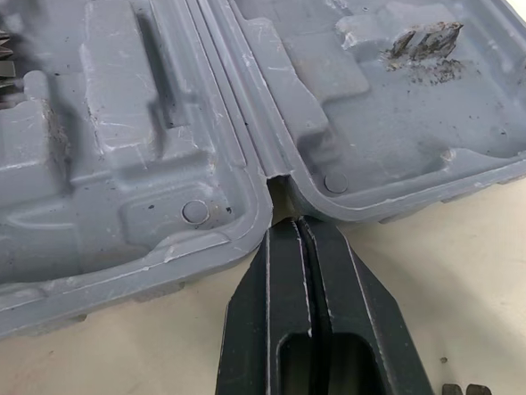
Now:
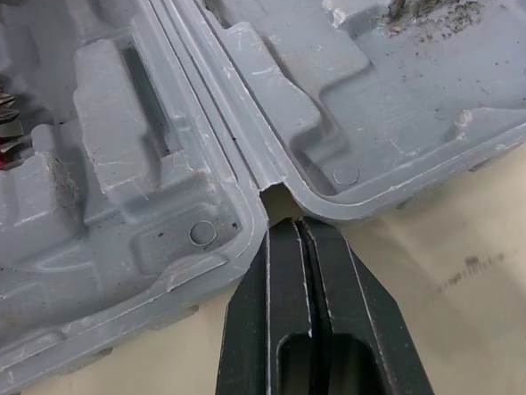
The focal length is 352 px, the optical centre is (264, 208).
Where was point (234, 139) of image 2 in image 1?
moved
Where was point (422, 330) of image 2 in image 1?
out of view
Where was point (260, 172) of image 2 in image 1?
moved
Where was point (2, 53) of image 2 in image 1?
out of view
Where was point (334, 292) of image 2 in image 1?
on the gripper
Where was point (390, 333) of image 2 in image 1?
on the gripper
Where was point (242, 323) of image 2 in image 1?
on the gripper
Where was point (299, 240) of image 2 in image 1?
on the gripper
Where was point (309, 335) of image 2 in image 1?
on the gripper
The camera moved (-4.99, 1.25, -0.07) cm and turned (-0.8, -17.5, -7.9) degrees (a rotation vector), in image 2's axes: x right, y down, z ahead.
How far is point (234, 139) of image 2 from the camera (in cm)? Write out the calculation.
Same point in image 1: it moved, so can't triangulate
Estimated depth ≈ 10.3 cm
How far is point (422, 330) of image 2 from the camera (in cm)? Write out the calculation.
Same point in image 1: out of view, so can't triangulate
Estimated depth ≈ 9.8 cm
